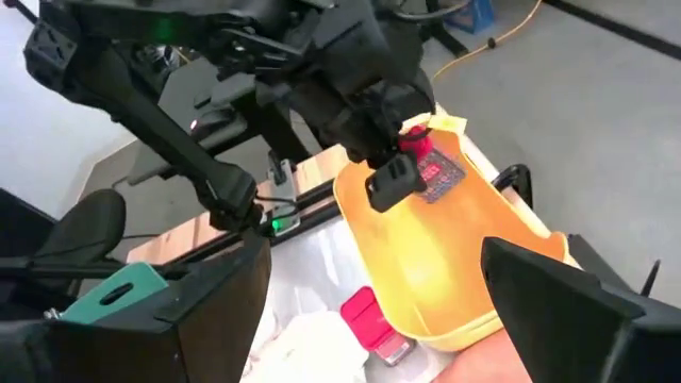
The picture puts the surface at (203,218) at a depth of seventy-six centimetres.
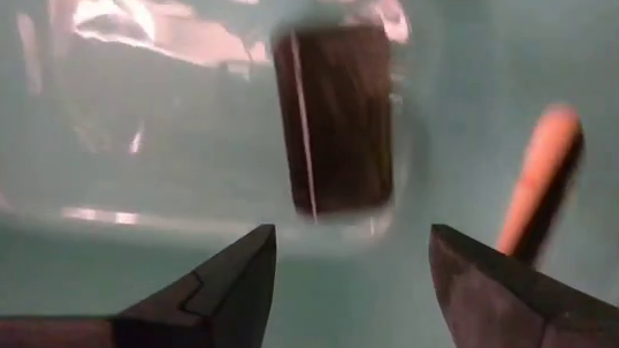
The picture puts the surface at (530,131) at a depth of nineteen centimetres.
